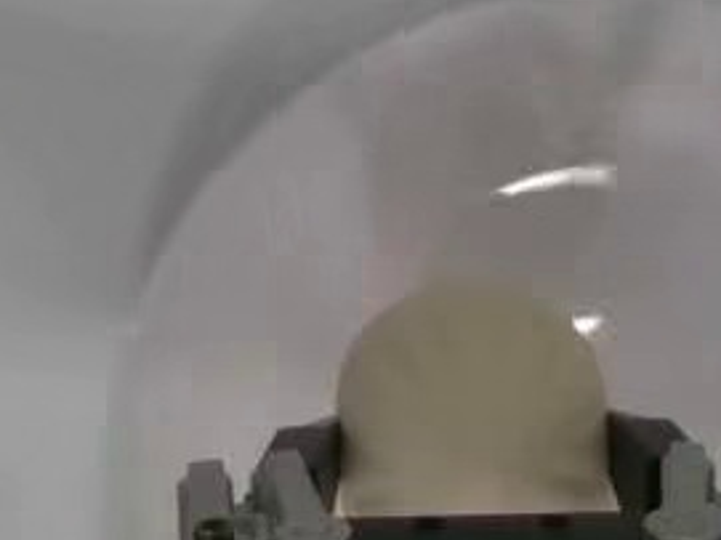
Input: Quick one: depth of the surface at x=474, y=453?
A) 1187 mm
B) 684 mm
C) 394 mm
D) 227 mm
Output: D
Input: Can you see whether the surface at x=254, y=437 or the surface at x=472, y=488 is farther from the camera?
A) the surface at x=254, y=437
B) the surface at x=472, y=488
Output: A
Input: From where this photo was taken, how far away is the surface at x=280, y=192?
A) 67 mm
B) 265 mm
C) 134 mm
D) 526 mm
Output: B
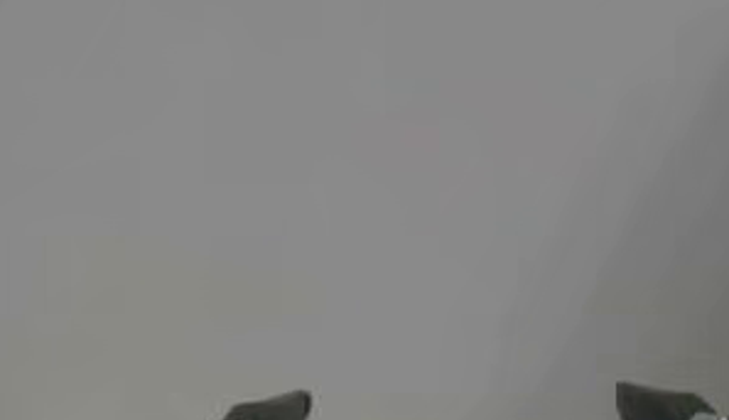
Input: Quick one: depth of the surface at x=359, y=87?
A) 344 mm
B) 1064 mm
C) 196 mm
D) 605 mm
Output: D
Input: From where this photo was taken, how far away is the surface at x=663, y=219?
A) 393 mm
B) 631 mm
Output: B
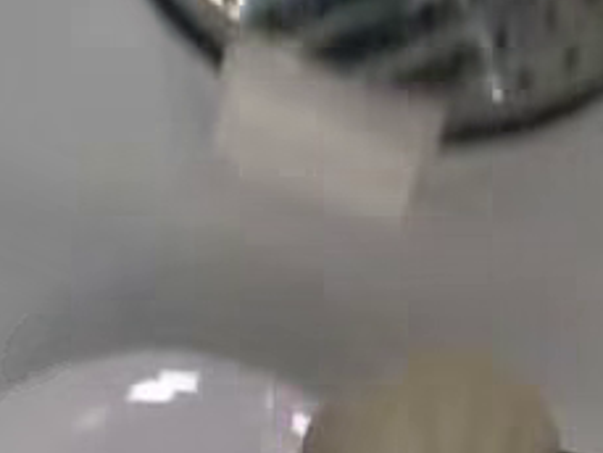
Input: Quick one: depth of the surface at x=11, y=333?
A) 824 mm
B) 1311 mm
C) 518 mm
D) 2087 mm
Output: C
Input: From where this photo was taken, how far away is the surface at x=256, y=277?
A) 1205 mm
B) 1825 mm
C) 796 mm
D) 526 mm
Output: D
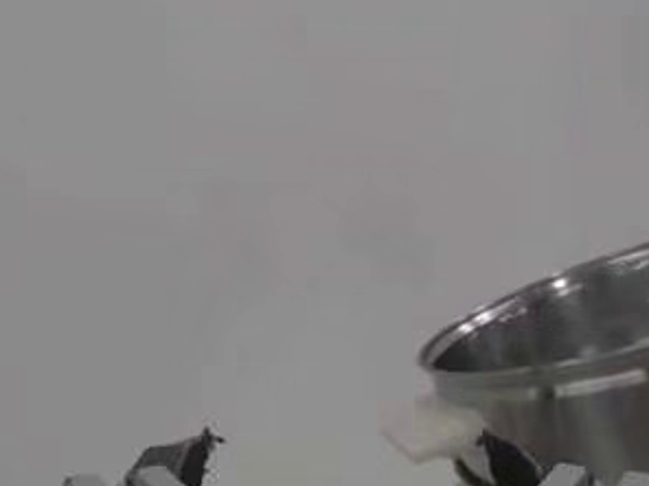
Input: Quick one: depth of the surface at x=492, y=112?
A) 763 mm
B) 494 mm
C) 320 mm
D) 207 mm
Output: A
Input: From where this photo was taken, how far away is the surface at x=218, y=53?
A) 489 mm
B) 693 mm
C) 981 mm
Output: B
